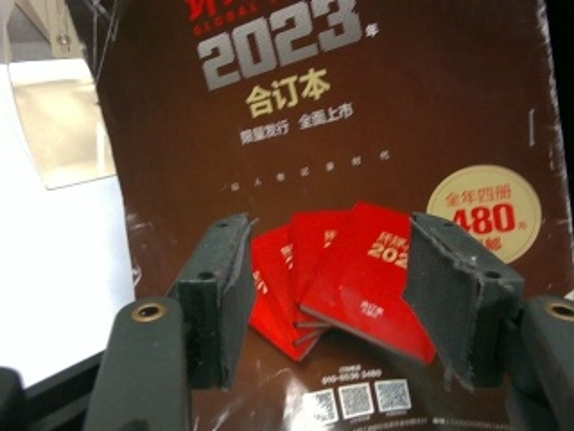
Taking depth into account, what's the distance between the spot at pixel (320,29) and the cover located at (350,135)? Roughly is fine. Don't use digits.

Forty-eight millimetres.

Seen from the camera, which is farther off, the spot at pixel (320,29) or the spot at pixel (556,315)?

The spot at pixel (320,29).

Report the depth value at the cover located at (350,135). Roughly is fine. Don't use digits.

One hundred seventy-seven millimetres.

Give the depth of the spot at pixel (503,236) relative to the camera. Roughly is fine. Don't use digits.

One hundred sixty-one millimetres.

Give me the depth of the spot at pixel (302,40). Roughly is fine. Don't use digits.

One hundred seventy-four millimetres.

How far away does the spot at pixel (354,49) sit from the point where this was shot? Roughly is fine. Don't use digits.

One hundred sixty-eight millimetres.

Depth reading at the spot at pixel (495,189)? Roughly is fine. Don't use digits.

One hundred sixty millimetres.

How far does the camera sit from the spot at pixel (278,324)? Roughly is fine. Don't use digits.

One hundred eighty-seven millimetres.

